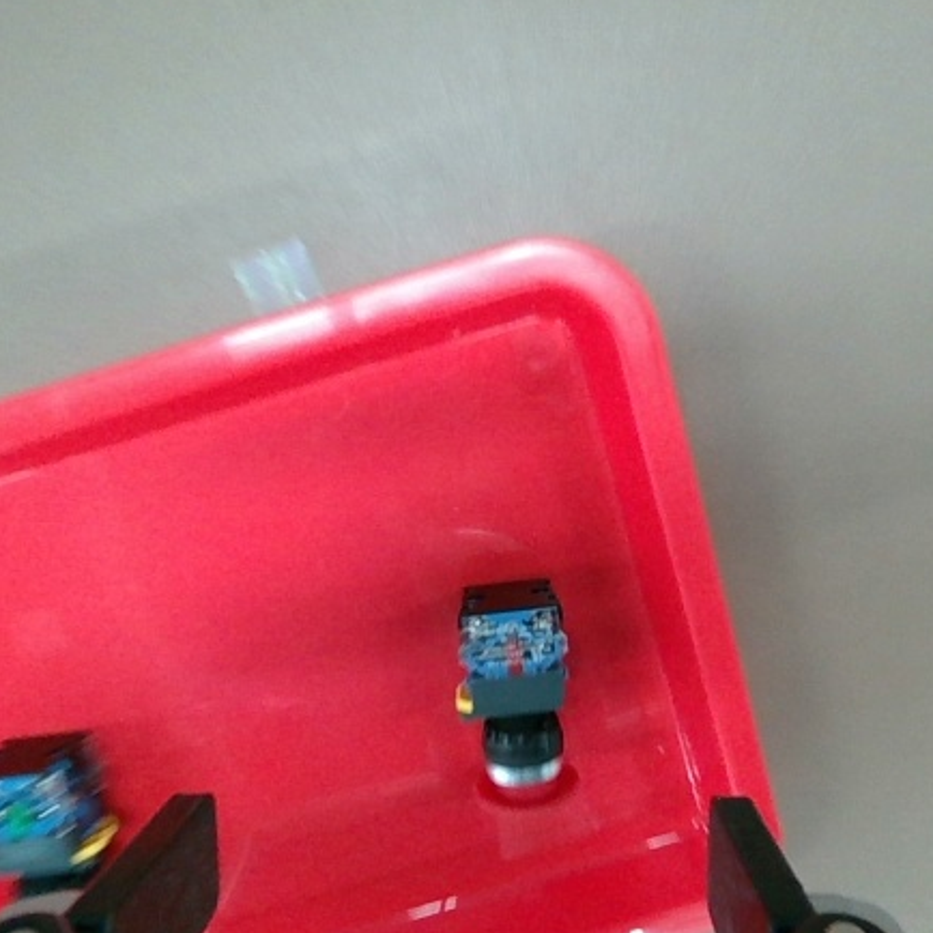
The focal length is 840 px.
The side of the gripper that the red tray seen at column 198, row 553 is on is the left.
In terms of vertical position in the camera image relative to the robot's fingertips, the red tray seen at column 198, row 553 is further up.
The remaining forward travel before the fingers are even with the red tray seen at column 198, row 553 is 131 millimeters.
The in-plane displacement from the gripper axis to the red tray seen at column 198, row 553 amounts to 102 millimeters to the left and 32 millimeters up.
